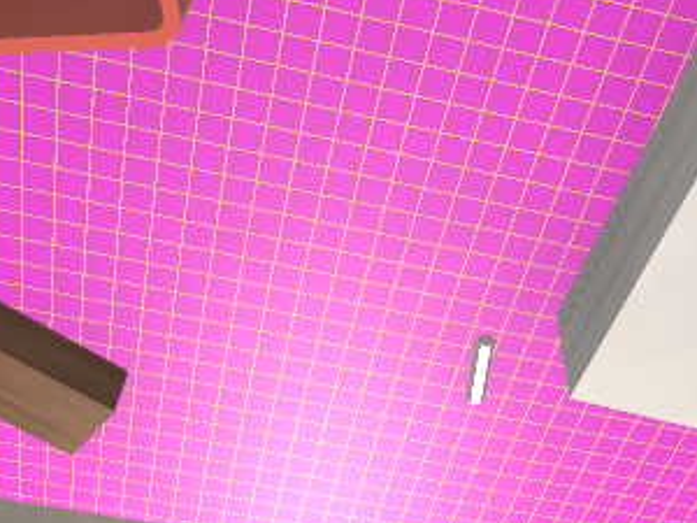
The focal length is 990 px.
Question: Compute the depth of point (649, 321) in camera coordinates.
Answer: 34 cm

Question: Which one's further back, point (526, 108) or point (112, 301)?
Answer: Point (112, 301)

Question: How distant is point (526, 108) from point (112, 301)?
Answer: 19 cm

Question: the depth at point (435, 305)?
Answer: 40 cm

